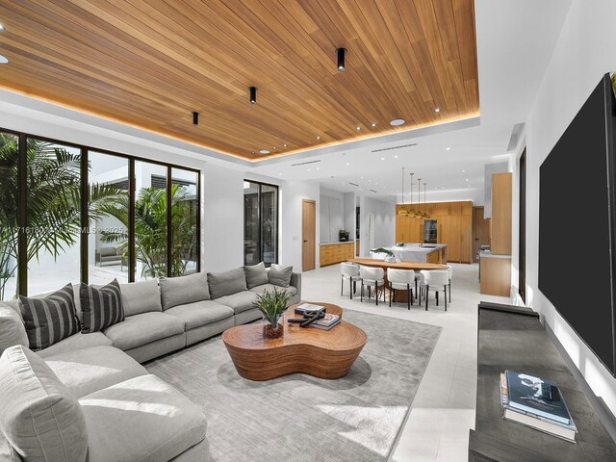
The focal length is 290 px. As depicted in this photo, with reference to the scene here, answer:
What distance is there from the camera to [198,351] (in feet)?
11.2

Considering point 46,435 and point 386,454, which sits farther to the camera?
point 386,454

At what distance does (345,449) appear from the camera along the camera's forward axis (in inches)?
75.9

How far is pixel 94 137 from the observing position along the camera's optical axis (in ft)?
14.9

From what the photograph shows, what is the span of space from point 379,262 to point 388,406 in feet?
13.1

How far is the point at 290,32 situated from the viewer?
2352 millimetres

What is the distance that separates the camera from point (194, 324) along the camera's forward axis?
3.46 m

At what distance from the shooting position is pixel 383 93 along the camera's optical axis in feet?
11.3

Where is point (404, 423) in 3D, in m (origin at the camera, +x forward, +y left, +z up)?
(2.20, -0.73, -1.45)

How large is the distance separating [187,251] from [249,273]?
1957mm

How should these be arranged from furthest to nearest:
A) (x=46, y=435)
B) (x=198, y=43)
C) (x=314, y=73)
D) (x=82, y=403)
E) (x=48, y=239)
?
(x=48, y=239) → (x=314, y=73) → (x=198, y=43) → (x=82, y=403) → (x=46, y=435)

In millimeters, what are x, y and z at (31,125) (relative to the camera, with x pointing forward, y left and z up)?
(3887, 3689, 1405)

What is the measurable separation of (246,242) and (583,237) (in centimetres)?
733

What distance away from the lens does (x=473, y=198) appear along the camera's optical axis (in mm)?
12023

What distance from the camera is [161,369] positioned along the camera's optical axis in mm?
2996

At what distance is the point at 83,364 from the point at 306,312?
2.11 metres

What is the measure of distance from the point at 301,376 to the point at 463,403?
142 cm

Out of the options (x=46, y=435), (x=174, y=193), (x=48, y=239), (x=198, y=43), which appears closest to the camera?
(x=46, y=435)

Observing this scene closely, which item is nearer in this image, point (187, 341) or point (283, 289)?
point (187, 341)

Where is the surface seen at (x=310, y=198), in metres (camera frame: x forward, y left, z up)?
(9.95, -0.08, 1.10)

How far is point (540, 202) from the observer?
2.29 m

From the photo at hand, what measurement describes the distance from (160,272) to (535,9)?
242 inches
